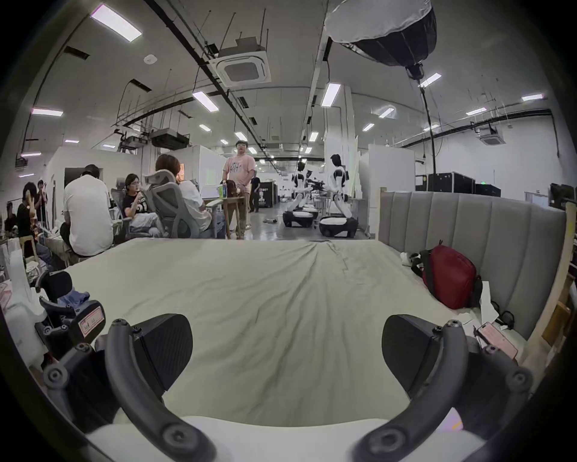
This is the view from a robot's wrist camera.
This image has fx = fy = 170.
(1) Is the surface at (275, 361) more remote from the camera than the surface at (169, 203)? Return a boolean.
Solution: false
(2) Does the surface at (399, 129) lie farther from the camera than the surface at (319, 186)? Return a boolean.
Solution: true
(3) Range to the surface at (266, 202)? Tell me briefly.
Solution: Roughly 7.04 m from the viewpoint.
